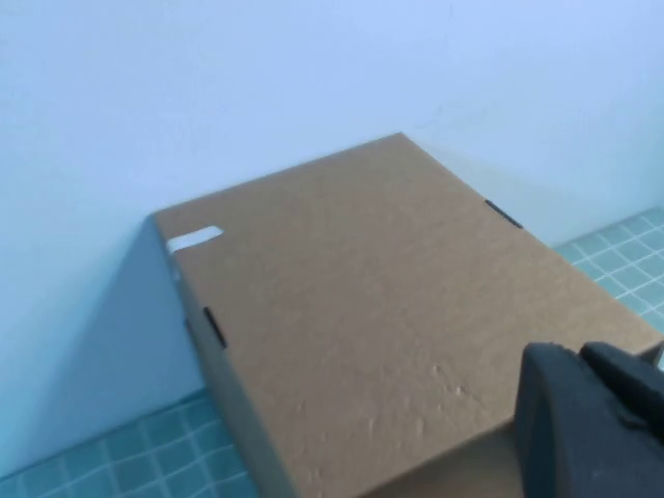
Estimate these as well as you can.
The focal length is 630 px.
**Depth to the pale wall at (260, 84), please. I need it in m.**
0.488 m

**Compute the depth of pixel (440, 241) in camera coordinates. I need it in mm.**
477 mm

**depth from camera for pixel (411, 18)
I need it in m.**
0.519 m

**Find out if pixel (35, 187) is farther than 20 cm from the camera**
yes

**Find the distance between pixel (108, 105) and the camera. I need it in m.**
0.444 m

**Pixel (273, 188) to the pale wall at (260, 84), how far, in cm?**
9.1 cm

